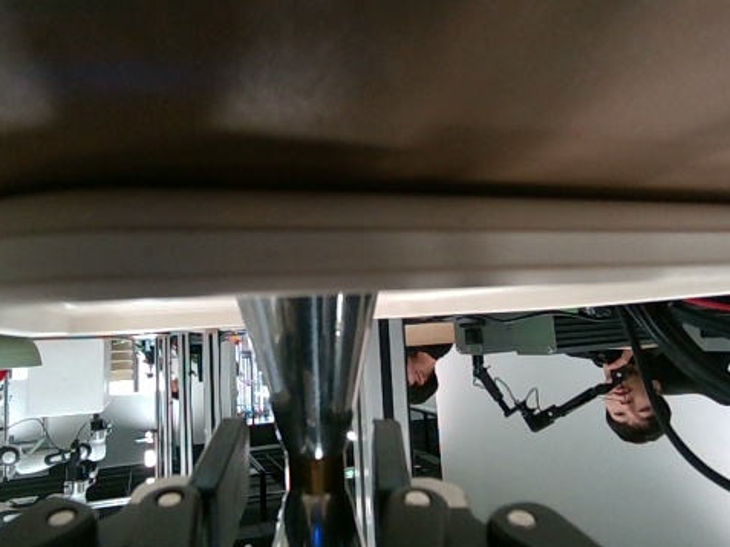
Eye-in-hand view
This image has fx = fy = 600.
At what distance from the camera does the point at (505, 261) appear? [m] Format: JSON
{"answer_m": 0.080}
Is it the point at (351, 134) or the point at (169, 6) that's closer to the camera? Format: JSON
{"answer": "point at (169, 6)"}
Measure the point at (505, 261) to the point at (391, 431), straight line. [m] Format: JSON
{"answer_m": 0.085}
how far away is the point at (391, 431) from the camera in this shot
[m] Format: JSON
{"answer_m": 0.153}
Which object lies further away from the lens, the point at (260, 253) or the point at (342, 463)? Format: JSON
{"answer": "point at (342, 463)"}
